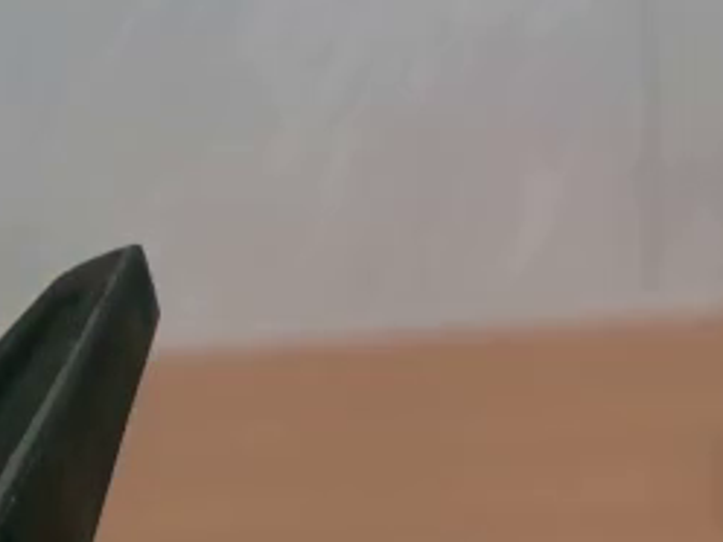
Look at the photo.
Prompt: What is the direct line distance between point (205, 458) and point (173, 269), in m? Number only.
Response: 0.237

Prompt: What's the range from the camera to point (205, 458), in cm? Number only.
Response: 79.0

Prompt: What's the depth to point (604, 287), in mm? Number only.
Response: 969

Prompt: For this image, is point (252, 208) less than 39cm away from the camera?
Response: no

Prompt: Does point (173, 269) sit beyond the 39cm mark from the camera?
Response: yes

